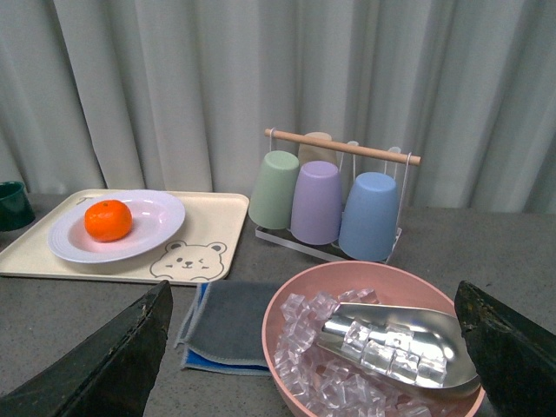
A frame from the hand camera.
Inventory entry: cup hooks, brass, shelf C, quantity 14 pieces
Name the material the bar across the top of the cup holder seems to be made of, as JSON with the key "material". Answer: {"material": "wood"}
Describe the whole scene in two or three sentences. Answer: A grey tabletop holds a pink bowl of clear, ice-like chunks with a shiny metal object on top, next to a folded dark cloth. Behind it are a rack of pastel cups and a cream board with a bear drawing, on which a pale plate holds an orange fruit. A light grey curtain hangs in the background.
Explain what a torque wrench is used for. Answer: A torque wrench is used to tighten a nut or bolt to a specific torque.
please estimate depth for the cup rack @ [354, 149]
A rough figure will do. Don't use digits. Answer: Twenty-one inches
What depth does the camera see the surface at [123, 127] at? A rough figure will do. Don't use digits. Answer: Twenty-six inches
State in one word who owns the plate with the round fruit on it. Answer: Unknown
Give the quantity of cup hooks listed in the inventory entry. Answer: 14 pieces
